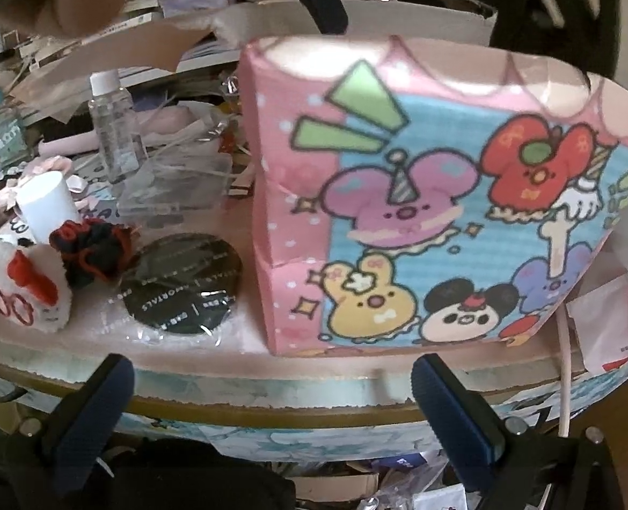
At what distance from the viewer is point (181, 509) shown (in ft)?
0.572

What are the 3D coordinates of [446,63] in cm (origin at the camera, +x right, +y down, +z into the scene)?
(3.1, -4.3, 6.1)

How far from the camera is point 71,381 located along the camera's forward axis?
4.99 inches

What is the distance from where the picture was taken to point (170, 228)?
217mm

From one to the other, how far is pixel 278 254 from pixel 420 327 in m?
0.066

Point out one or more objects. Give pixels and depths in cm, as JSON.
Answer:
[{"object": "round black disc", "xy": [181, 290], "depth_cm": 14.8}, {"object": "tabletop", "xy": [188, 352], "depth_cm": 15.0}]

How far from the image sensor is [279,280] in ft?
0.366

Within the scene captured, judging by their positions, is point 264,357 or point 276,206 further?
point 264,357

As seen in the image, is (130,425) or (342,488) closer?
(130,425)

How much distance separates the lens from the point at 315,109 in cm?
6.5

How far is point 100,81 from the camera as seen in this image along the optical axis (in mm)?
183

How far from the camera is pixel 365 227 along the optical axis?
94mm

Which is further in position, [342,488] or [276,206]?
[342,488]

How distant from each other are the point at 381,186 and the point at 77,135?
1.195 feet

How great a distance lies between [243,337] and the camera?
0.159 metres

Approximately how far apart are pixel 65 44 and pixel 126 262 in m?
0.417

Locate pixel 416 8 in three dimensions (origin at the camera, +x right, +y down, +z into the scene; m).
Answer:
(0.070, -0.153, 0.157)

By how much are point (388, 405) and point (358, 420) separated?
0.015 metres
